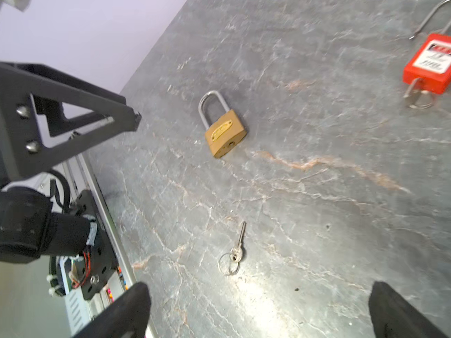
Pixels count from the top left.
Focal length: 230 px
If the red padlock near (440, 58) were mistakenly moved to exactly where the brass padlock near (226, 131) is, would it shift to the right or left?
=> Left.
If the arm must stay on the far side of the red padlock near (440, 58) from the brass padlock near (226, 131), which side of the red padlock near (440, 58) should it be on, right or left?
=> Right.
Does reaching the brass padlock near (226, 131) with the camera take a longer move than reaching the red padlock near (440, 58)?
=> Yes.
